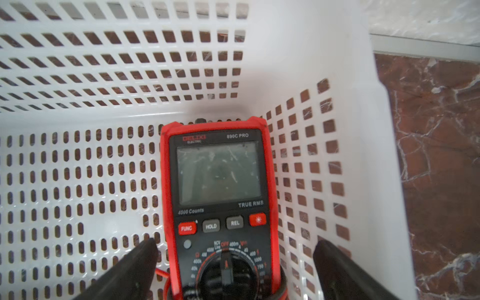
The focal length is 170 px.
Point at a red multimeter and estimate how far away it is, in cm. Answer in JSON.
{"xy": [219, 196], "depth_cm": 11.6}
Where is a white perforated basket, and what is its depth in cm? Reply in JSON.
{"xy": [109, 70], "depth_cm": 12.1}
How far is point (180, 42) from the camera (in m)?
0.106
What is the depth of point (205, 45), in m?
0.107
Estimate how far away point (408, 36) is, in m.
0.223
